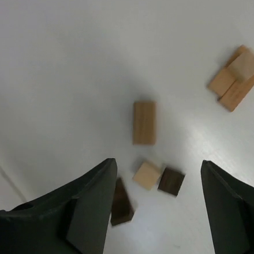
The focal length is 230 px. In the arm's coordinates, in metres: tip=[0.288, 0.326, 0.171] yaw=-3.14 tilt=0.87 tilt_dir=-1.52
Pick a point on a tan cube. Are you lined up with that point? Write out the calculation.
Tan cube: pixel (146, 174)
Where the gripper would land if lowered vertically: (165, 149)
Error right in the image ≈ -0.026 m
Error up in the image ≈ -0.035 m
Image right, in the arm's axes = (cos(yaw), sin(yaw)) = (cos(-3.14), sin(-3.14)) = (-1.000, -0.002)
Image up, in the arm's axes = (-sin(yaw), cos(yaw)) = (0.002, -1.000)
Move = error right × image right + error up × image up = -0.026 × (-1.000, -0.002) + (-0.035) × (0.002, -1.000) = (0.026, 0.035) m
Goal = tip + move = (0.288, 0.326) + (0.026, 0.035) = (0.314, 0.361) m
Distance to move = √(0.026² + 0.035²) = 0.044 m
Lined up (within 0.02 m)? 0.044 ≥ 0.02, so no
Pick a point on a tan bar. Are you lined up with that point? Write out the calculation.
Tan bar: pixel (144, 122)
Where the gripper would land if lowered vertically: (165, 149)
Error right in the image ≈ -0.027 m
Error up in the image ≈ 0.038 m
Image right, in the arm's axes = (cos(yaw), sin(yaw)) = (cos(-3.14), sin(-3.14)) = (-1.000, -0.002)
Image up, in the arm's axes = (-sin(yaw), cos(yaw)) = (0.002, -1.000)
Move = error right × image right + error up × image up = -0.027 × (-1.000, -0.002) + 0.038 × (0.002, -1.000) = (0.027, -0.038) m
Goal = tip + move = (0.288, 0.326) + (0.027, -0.038) = (0.315, 0.288) m
Distance to move = √(0.027² + (-0.038)²) = 0.047 m
Lined up (within 0.02 m)? 0.047 ≥ 0.02, so no
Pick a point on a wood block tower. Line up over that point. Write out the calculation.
Wood block tower: pixel (237, 78)
Where the gripper would land if lowered vertically: (165, 149)
Error right in the image ≈ 0.100 m
Error up in the image ≈ 0.098 m
Image right, in the arm's axes = (cos(yaw), sin(yaw)) = (cos(-3.14), sin(-3.14)) = (-1.000, -0.002)
Image up, in the arm's axes = (-sin(yaw), cos(yaw)) = (0.002, -1.000)
Move = error right × image right + error up × image up = 0.100 × (-1.000, -0.002) + 0.098 × (0.002, -1.000) = (-0.100, -0.098) m
Goal = tip + move = (0.288, 0.326) + (-0.100, -0.098) = (0.188, 0.228) m
Distance to move = √((-0.100)² + (-0.098)²) = 0.140 m
Lined up before the move (within 0.02 m)? 0.140 ≥ 0.02, so no
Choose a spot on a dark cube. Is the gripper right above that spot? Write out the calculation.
Dark cube: pixel (171, 181)
Where the gripper would land if lowered vertically: (165, 149)
Error right in the image ≈ 0.009 m
Error up in the image ≈ -0.045 m
Image right, in the arm's axes = (cos(yaw), sin(yaw)) = (cos(-3.14), sin(-3.14)) = (-1.000, -0.002)
Image up, in the arm's axes = (-sin(yaw), cos(yaw)) = (0.002, -1.000)
Move = error right × image right + error up × image up = 0.009 × (-1.000, -0.002) + (-0.045) × (0.002, -1.000) = (-0.009, 0.045) m
Goal = tip + move = (0.288, 0.326) + (-0.009, 0.045) = (0.279, 0.371) m
Distance to move = √((-0.009)² + 0.045²) = 0.046 m
Lined up (within 0.02 m)? 0.046 ≥ 0.02, so no
